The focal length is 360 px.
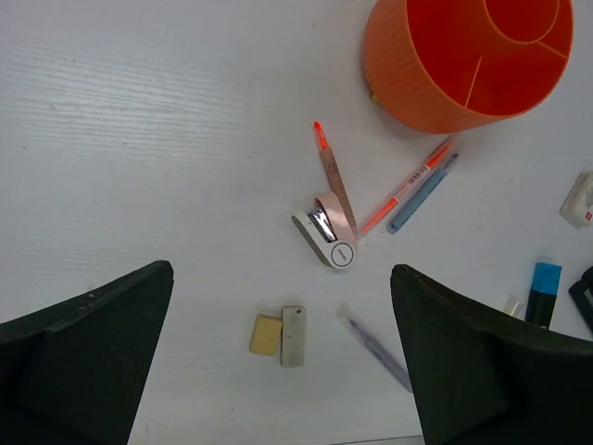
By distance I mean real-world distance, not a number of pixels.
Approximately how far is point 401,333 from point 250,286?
0.665ft

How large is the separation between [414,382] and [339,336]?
227mm

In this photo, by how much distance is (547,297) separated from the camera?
1.256 ft

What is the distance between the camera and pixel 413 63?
251 mm

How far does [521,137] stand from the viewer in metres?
0.386

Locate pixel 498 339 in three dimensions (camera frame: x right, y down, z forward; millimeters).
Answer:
(42, 23, 73)

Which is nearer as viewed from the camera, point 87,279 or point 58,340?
point 58,340

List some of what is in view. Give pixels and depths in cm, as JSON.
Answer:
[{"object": "orange pen", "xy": [408, 185], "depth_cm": 35.1}, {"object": "purple pen", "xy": [375, 348], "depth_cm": 34.5}]

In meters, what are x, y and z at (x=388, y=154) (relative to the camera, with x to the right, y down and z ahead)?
(0.092, -0.071, 0.349)

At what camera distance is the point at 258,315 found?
318 mm

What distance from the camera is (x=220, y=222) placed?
0.314 metres

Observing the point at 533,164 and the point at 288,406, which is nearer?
the point at 288,406

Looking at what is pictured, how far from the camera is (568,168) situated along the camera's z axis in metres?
0.402

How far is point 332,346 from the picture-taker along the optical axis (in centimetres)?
34.1

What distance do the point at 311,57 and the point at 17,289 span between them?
0.313 meters

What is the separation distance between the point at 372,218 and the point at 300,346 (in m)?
0.136

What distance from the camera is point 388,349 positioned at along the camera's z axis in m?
0.356
